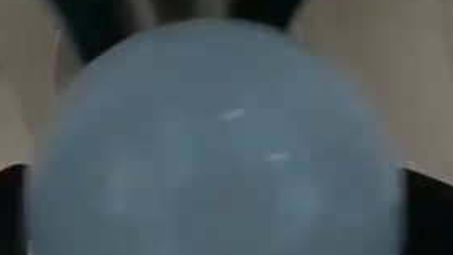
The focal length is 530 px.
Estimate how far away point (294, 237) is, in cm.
8.9
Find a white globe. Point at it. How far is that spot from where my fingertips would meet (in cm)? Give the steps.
Where the fingertips would meet: at (207, 182), depth: about 10.9 cm
White globe: at (215, 203), depth: about 8.8 cm
Ahead = object depth - fingertip depth = 8.8 - 10.9 = -2.1 cm
Right of the fingertips: about -0.1 cm
Down from the fingertips: about 0.0 cm
Total distance = sqrt(ahead^2 + right^2 + down^2) = sqrt((-2.1)^2 + (-0.1)^2 + 0.0^2) = 2.1 cm
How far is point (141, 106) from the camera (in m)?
0.089
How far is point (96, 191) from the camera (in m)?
0.090
